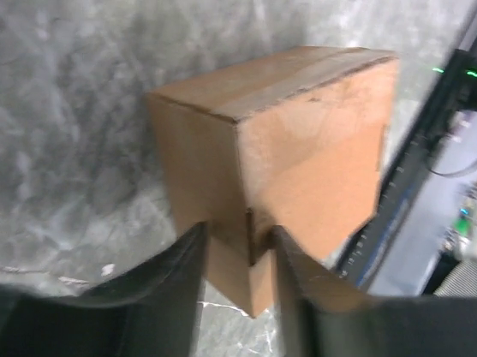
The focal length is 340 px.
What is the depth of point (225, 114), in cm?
11.3
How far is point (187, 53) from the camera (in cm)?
15.3
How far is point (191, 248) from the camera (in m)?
0.11
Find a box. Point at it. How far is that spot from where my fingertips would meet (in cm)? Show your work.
Where the fingertips would meet: at (239, 232), depth ≈ 14.9 cm
Box: at (305, 147), depth ≈ 14.0 cm
Ahead = object depth − fingertip depth = 14.0 − 14.9 = -0.9 cm
Right of the fingertips ≈ 2.8 cm
Down from the fingertips ≈ -3.6 cm
Total distance = √(ahead² + right² + down²) = √((-0.9)² + 2.8² + (-3.6)²) = 4.6 cm
